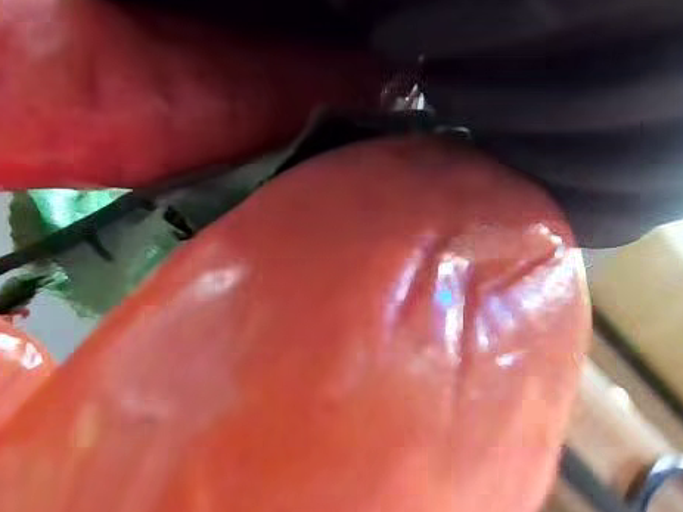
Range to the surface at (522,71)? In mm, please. 66 millimeters
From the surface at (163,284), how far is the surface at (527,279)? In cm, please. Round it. 6 centimeters
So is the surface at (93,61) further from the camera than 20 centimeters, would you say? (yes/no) no
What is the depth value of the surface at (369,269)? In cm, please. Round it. 8 centimeters
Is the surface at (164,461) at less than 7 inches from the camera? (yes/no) yes
